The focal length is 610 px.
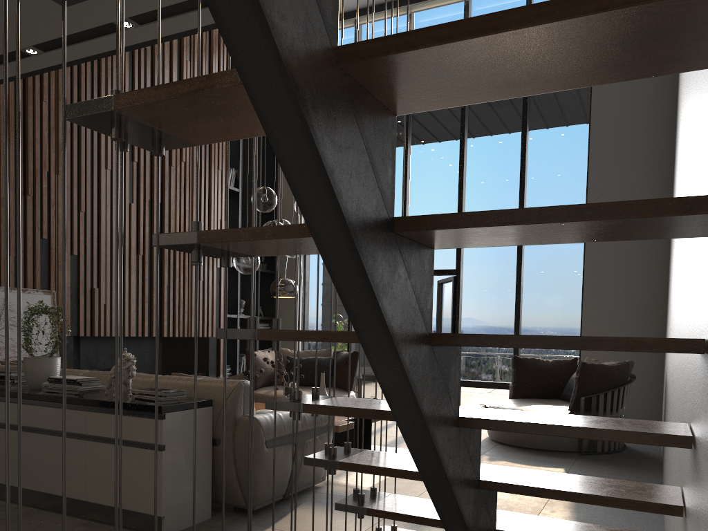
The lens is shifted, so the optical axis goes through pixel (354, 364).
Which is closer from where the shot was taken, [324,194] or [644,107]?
[324,194]

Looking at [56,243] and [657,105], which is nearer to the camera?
[56,243]

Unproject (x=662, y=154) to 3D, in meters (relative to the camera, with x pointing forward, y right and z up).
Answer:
(7.29, 3.71, 2.52)

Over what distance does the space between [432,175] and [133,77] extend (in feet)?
13.8

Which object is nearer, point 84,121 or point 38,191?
point 84,121

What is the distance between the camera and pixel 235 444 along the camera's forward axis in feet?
11.4

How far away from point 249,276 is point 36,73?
18.9ft

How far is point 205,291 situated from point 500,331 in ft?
13.4

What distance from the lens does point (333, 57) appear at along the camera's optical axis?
0.93m

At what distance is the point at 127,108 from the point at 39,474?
3.08 metres

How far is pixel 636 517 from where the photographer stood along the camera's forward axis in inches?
148

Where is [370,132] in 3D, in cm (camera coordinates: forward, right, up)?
(106, 3, 41)

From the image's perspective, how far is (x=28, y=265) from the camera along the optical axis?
5.78 meters

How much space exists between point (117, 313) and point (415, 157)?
8372 millimetres

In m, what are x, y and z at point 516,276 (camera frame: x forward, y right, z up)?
(8.27, 2.21, 1.20)

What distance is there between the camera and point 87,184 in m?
6.34

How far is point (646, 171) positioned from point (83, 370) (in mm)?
6737

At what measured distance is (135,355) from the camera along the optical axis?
7.63 m

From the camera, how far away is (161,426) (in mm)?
3167

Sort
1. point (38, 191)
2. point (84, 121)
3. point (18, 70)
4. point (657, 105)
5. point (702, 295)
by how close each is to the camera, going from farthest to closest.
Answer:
1. point (657, 105)
2. point (38, 191)
3. point (702, 295)
4. point (84, 121)
5. point (18, 70)

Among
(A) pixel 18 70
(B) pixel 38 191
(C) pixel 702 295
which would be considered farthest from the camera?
(B) pixel 38 191

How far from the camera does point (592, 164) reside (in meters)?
7.64

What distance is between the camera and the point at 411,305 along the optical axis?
127cm
